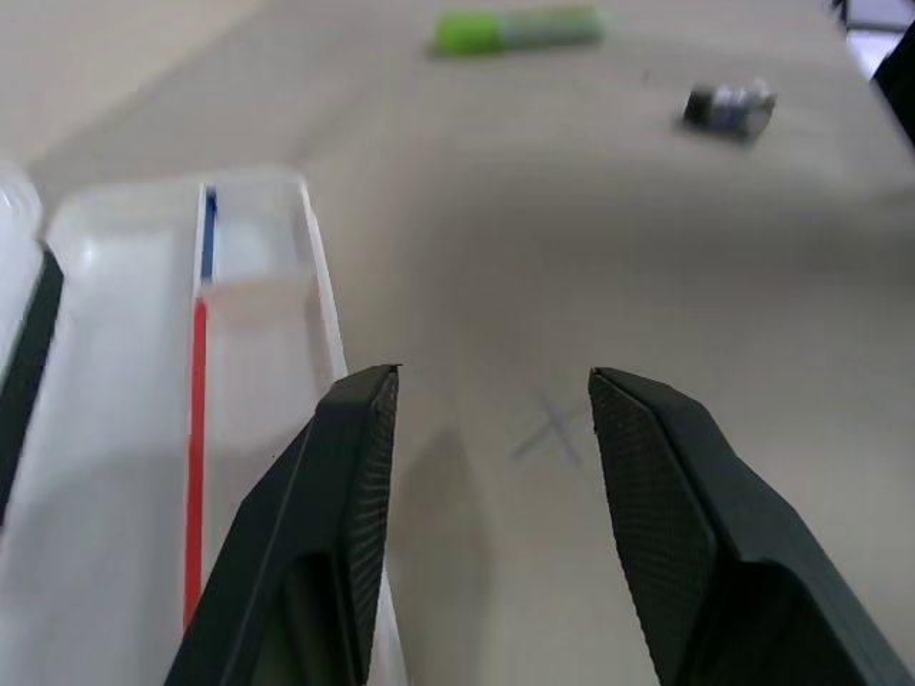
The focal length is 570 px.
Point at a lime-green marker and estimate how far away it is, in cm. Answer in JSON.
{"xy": [465, 32], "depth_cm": 31.6}
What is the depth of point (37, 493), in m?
0.141
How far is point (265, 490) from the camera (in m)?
0.067
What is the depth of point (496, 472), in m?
0.150
